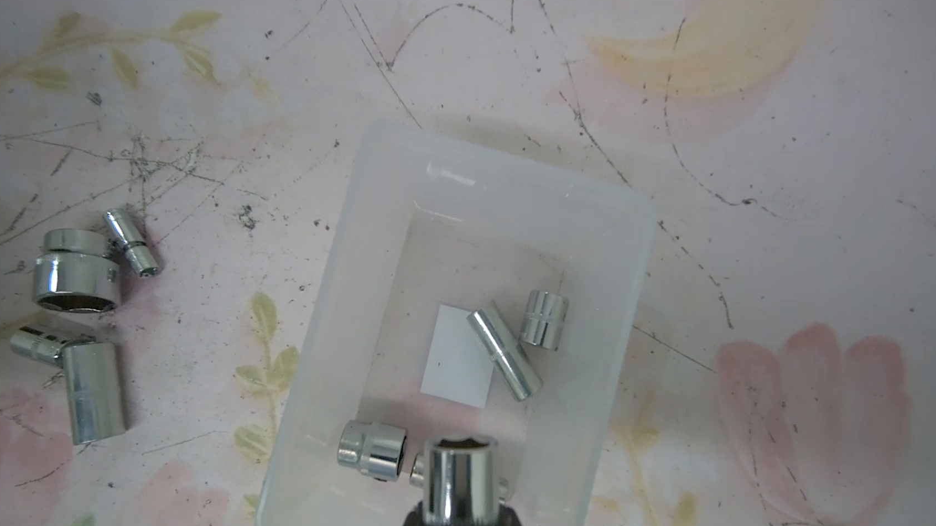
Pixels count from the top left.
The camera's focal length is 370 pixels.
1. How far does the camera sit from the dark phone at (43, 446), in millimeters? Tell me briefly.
I can't answer that: there isn't a dark phone in the photo.
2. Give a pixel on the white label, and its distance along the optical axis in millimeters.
(457, 361), 199 millimeters
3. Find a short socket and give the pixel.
(545, 317)
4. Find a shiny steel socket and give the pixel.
(459, 480)
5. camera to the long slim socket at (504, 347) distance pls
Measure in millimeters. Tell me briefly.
The camera is 183 millimeters from the long slim socket at (504, 347).
